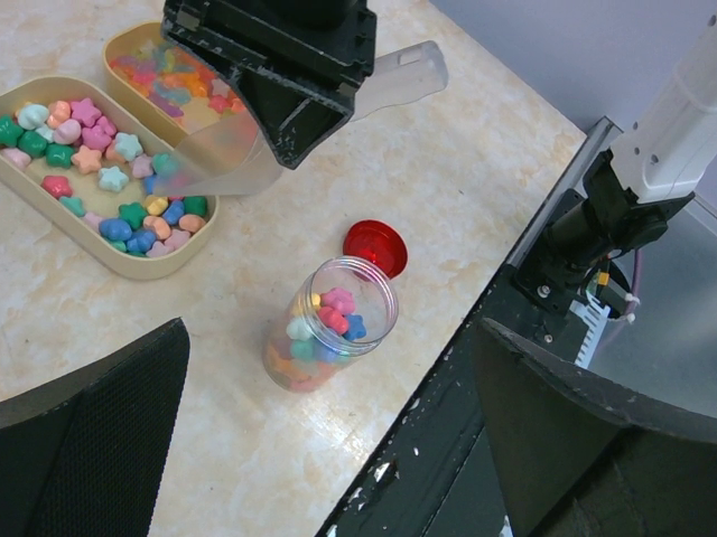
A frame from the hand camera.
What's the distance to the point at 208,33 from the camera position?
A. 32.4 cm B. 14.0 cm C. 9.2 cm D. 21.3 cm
D.
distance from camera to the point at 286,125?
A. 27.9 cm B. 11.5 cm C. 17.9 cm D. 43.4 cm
A.
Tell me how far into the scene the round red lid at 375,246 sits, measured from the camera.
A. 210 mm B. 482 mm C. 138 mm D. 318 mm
B.
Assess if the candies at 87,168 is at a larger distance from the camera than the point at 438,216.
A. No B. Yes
A.
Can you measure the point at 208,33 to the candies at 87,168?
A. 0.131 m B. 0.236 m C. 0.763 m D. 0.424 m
B.
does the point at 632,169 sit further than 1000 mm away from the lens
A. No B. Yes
A.
